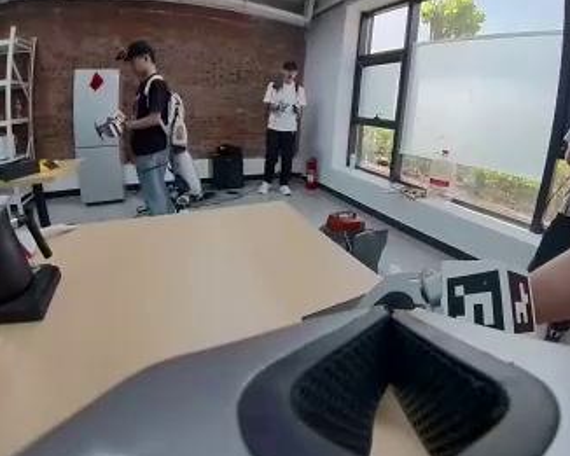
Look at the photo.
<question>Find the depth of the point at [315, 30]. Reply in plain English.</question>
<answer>The point at [315, 30] sits about 3.38 m away.</answer>
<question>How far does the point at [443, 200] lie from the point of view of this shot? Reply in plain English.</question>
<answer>That's 2.14 m.</answer>
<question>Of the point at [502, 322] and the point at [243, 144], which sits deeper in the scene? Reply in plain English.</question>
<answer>The point at [243, 144] sits farther back.</answer>
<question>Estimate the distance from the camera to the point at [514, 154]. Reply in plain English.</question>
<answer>1.48 m, roughly.</answer>
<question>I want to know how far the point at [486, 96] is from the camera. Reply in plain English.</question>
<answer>Roughly 1.59 m from the viewpoint.</answer>
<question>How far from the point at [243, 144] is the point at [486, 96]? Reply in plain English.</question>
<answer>~3.43 m</answer>
